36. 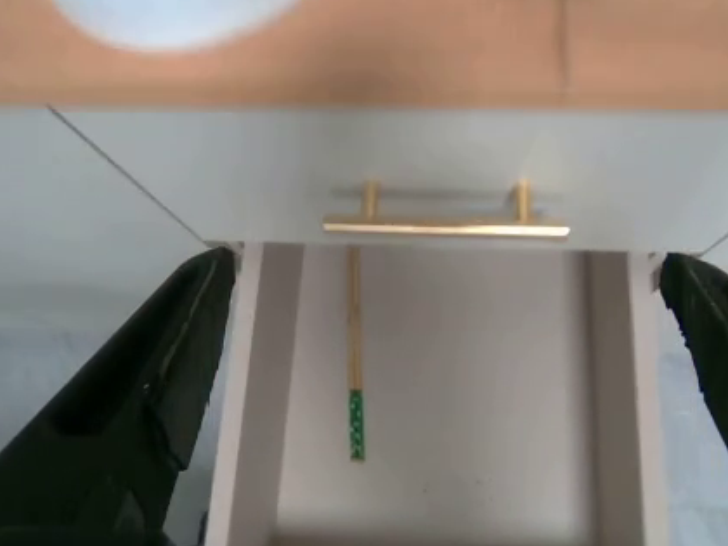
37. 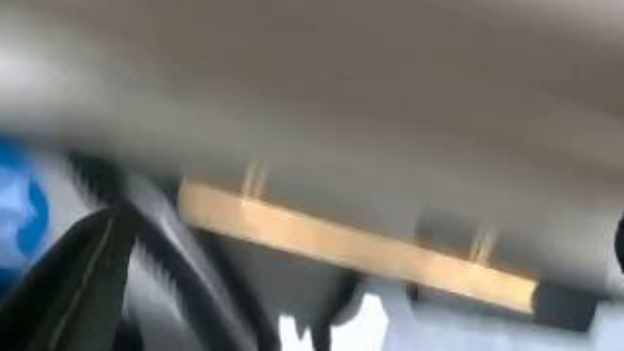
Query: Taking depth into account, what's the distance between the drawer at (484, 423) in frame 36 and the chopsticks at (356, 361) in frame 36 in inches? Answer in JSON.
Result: {"value_in": 5.9}
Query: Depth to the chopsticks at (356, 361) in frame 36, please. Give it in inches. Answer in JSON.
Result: {"value_in": 24.3}
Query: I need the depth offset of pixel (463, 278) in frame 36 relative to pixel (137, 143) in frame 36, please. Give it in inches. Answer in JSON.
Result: {"value_in": 13.6}
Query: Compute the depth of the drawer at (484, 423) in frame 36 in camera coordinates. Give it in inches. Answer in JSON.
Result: {"value_in": 22.9}
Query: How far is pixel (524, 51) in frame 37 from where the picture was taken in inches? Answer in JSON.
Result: {"value_in": 13.0}
